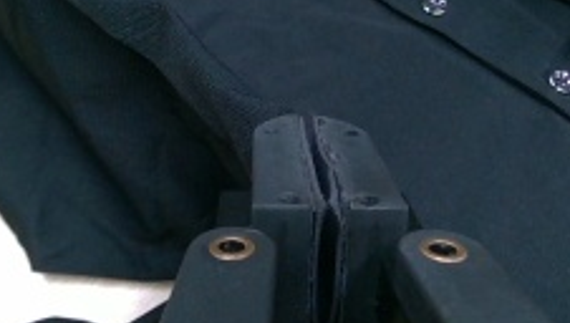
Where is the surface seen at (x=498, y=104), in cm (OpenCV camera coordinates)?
(8.9, -2.4, 23.4)

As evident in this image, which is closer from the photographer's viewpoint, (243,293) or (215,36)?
(243,293)

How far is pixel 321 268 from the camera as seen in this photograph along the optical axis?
8.6cm

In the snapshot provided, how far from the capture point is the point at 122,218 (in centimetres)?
20.2

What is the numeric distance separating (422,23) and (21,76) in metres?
0.178

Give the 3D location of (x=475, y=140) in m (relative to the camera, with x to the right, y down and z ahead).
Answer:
(0.077, -0.009, 0.225)

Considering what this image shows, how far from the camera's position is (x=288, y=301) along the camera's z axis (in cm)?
8.3

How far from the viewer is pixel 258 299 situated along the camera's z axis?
6.5cm

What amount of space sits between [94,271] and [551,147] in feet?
0.601

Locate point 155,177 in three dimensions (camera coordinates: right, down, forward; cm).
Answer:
(-4.9, 0.6, 20.3)

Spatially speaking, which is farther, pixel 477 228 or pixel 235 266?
pixel 477 228

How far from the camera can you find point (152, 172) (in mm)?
204

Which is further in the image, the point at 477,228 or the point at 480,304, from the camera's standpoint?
the point at 477,228

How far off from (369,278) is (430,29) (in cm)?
19.1

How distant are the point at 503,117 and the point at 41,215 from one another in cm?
18.7

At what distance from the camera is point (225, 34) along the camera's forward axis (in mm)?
241

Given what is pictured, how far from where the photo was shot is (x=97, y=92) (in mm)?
211

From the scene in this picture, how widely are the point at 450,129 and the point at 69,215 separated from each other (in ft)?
0.501

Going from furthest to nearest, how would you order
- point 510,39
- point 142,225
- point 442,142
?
point 510,39
point 442,142
point 142,225

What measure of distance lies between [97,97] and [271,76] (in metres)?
0.072

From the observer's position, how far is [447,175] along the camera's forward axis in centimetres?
21.6

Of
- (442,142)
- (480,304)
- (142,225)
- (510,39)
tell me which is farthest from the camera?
(510,39)

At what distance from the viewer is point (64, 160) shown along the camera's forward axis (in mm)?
210
